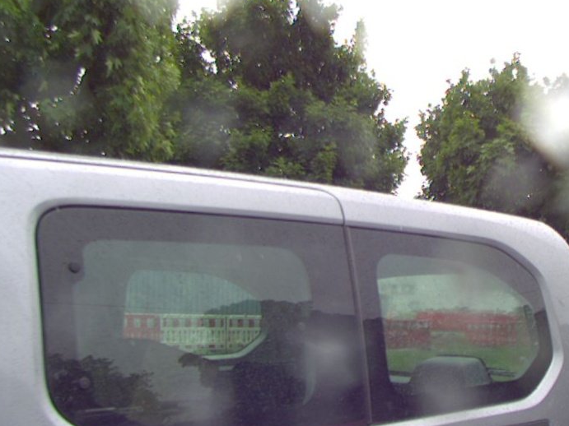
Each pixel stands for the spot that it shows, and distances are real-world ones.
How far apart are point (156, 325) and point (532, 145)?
11734 mm

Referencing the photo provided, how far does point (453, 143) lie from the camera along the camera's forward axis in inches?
505

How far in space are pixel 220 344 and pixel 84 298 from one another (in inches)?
20.7

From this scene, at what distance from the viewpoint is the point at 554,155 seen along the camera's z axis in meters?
13.2

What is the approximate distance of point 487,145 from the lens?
12.6 m

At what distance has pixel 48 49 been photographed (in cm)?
174

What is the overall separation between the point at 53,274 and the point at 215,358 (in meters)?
0.64

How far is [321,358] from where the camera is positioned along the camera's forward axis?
3.78 metres

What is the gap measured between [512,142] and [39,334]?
11.7m

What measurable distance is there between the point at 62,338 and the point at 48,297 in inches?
3.9

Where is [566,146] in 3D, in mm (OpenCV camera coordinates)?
(4427, -991, 12684)

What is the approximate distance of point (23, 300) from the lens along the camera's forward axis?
1580 millimetres

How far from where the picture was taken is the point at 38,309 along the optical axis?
1.48 meters

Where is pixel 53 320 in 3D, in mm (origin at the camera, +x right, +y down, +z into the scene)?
(-444, 204, 1608)

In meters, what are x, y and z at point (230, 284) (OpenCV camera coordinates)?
(-0.12, 0.15, 1.81)

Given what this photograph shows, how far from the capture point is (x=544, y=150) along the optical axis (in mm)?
13380

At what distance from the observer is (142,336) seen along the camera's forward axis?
167 cm

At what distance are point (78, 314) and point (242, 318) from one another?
1.59ft
